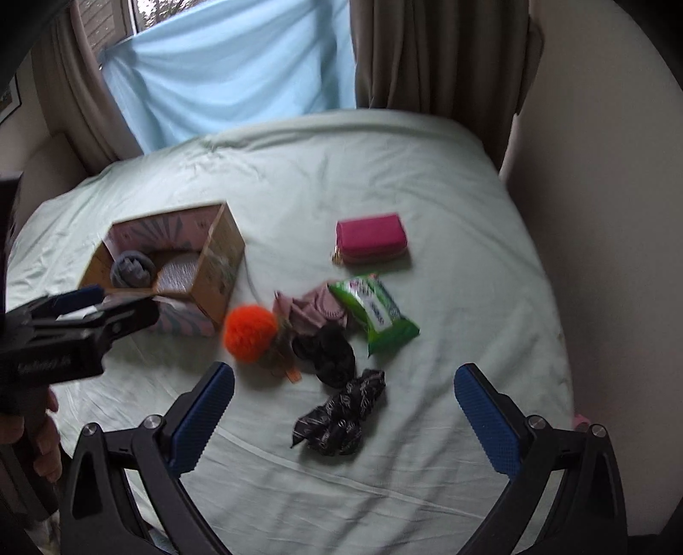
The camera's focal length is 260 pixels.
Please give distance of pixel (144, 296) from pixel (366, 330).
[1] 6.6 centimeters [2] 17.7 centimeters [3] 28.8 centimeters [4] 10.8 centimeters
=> [3]
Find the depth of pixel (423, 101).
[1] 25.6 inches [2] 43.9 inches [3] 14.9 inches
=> [1]
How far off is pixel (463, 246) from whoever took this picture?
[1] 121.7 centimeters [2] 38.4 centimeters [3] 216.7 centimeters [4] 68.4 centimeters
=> [2]
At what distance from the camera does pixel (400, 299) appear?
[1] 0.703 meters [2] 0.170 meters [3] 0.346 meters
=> [3]
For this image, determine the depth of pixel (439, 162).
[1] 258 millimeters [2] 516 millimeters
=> [2]
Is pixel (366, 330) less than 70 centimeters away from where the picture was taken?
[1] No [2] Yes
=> [2]
